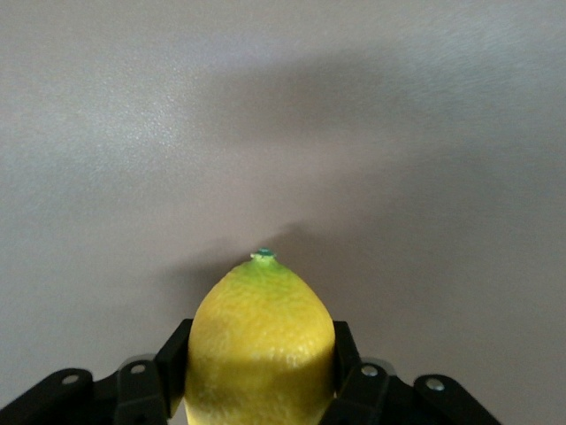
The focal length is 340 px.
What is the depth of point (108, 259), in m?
0.166
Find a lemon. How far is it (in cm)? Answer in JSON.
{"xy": [262, 336], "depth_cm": 11.3}
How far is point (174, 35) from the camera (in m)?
0.141
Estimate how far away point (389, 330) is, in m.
0.184
